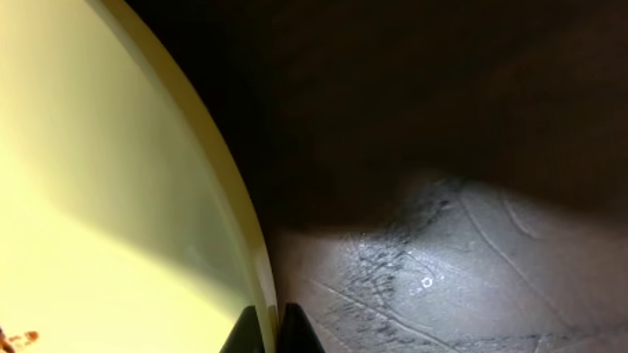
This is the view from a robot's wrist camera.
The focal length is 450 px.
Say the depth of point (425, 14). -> 3.6in
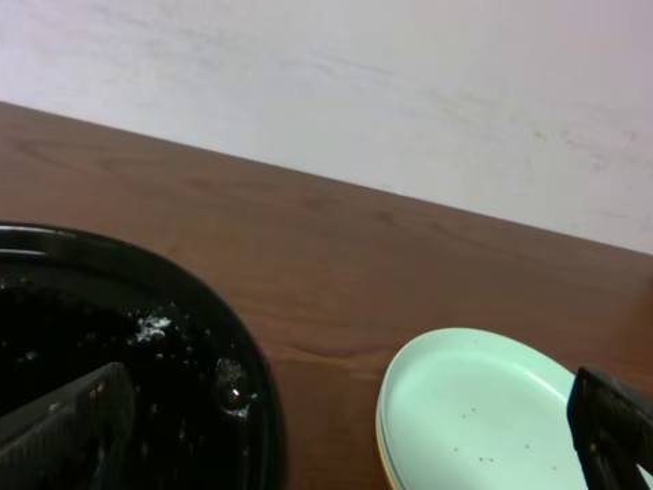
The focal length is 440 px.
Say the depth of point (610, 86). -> 22.1in
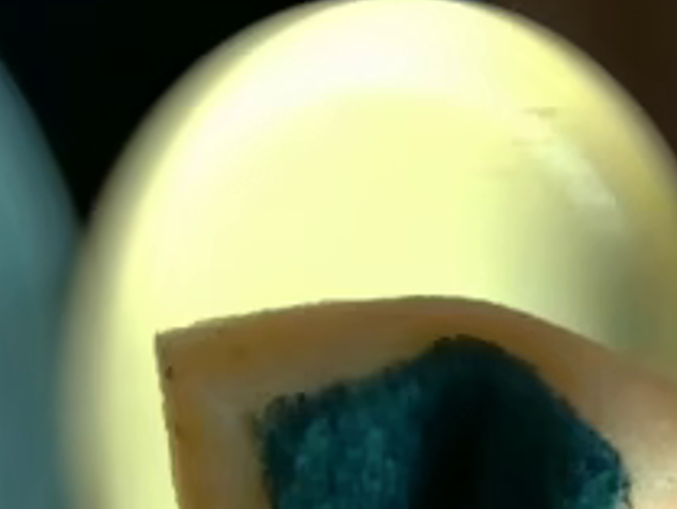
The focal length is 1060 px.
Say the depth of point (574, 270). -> 11.1in
